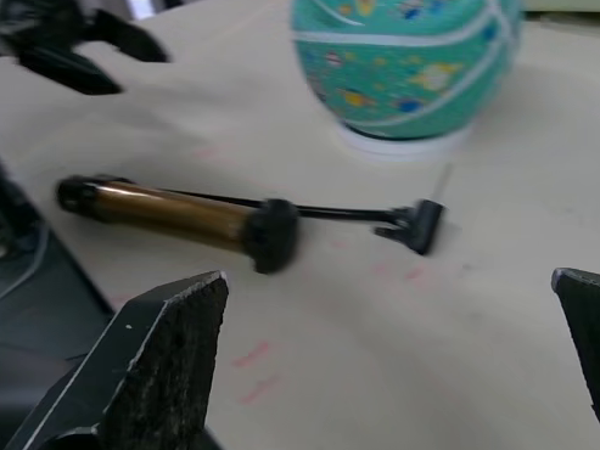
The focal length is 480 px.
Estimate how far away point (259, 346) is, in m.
0.246
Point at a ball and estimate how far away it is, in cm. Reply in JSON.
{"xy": [408, 46], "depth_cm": 28.6}
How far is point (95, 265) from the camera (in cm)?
31.0
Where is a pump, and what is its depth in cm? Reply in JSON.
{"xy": [186, 213], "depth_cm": 29.6}
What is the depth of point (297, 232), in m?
0.288
